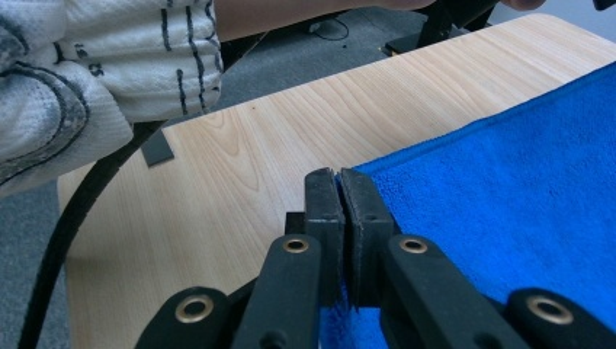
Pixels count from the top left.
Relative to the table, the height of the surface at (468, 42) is 0 centimetres.
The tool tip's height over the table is 10 centimetres.
